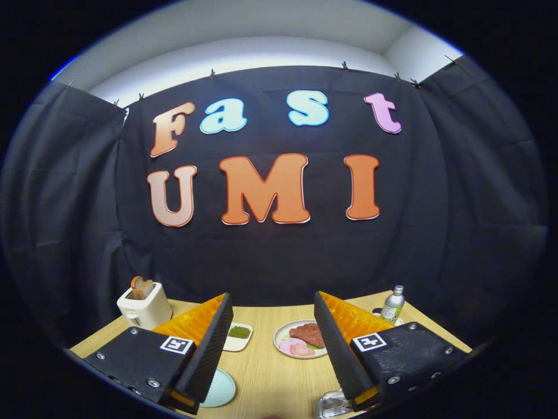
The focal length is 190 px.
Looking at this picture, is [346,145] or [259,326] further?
[346,145]

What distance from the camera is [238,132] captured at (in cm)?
70.3

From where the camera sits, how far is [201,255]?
2.538 ft

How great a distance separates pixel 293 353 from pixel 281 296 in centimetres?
39.6

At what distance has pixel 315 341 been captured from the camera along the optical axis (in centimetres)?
41.5

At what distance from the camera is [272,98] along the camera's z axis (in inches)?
26.70

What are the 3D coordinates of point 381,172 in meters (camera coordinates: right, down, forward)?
(0.415, -0.176, 0.686)

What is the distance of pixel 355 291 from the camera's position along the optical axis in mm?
750

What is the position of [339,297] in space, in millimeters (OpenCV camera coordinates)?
(279, 458, 754)

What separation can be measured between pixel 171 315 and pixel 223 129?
0.895m

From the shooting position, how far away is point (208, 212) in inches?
29.51

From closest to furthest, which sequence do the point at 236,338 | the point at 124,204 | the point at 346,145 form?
the point at 236,338 → the point at 346,145 → the point at 124,204

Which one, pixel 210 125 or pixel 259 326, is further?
pixel 210 125

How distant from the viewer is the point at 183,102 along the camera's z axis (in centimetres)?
70.7

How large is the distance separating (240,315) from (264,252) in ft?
1.020

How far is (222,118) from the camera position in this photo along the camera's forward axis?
0.704 m

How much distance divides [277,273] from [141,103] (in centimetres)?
130.7

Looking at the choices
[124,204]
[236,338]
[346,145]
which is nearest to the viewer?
[236,338]

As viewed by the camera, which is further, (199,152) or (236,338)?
(199,152)

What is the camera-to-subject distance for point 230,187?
72.8 centimetres

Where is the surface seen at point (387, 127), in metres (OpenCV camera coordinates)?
(0.474, -0.411, 0.659)

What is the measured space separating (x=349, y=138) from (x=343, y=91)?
27.9 centimetres

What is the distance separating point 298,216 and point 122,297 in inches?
28.11
